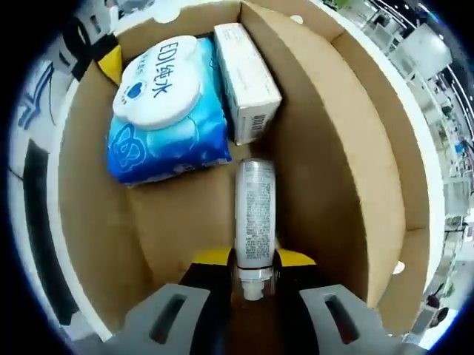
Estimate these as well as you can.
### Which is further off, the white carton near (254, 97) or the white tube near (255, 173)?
white tube

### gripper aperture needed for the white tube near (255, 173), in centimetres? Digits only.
2.5

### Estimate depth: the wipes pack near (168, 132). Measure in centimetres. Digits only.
8.3

